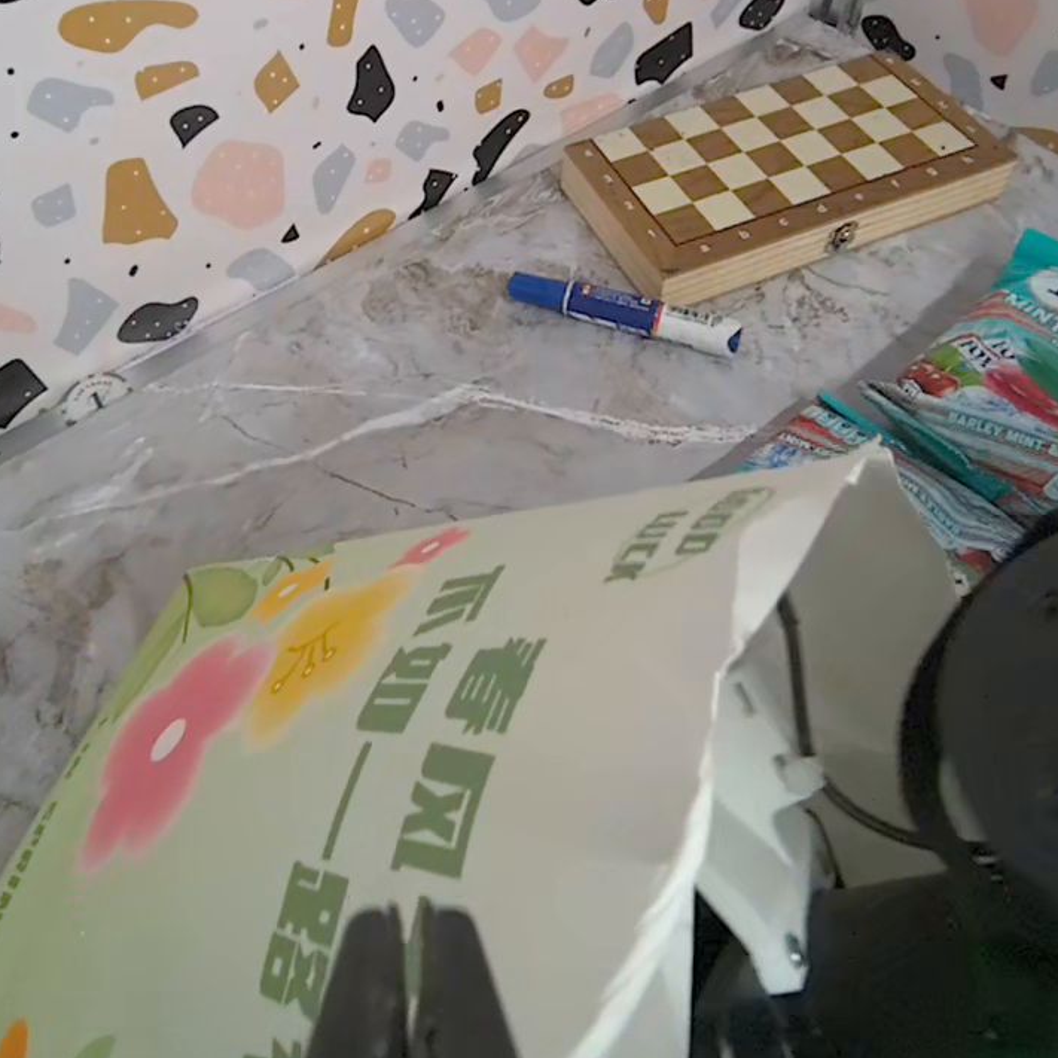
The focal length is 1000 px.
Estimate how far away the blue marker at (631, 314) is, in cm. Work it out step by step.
Real size ~ 13.0 cm
Opposite edges: (508, 282), (739, 342)
Apparent size = sqrt((739 - 508)**2 + (342 - 282)**2) = 239 px
Distance = focal length * real size / apparent size = 1000 * 13.0 / 239 = 54.4 cm
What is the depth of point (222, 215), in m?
0.565
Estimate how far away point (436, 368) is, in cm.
54.8
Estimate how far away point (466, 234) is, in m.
0.615
